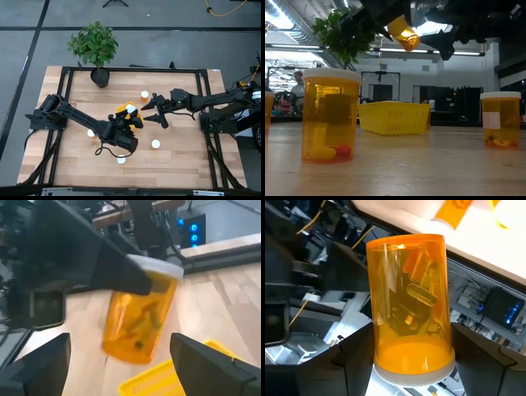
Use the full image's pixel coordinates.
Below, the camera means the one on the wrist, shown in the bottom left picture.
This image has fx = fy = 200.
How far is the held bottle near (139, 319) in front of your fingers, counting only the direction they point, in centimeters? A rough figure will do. Estimated 2 cm.
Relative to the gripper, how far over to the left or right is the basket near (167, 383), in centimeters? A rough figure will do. Maybe 8 cm to the right.
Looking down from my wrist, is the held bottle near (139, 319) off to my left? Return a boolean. false
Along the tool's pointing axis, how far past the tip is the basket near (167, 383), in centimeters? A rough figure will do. The basket near (167, 383) is 13 cm ahead.
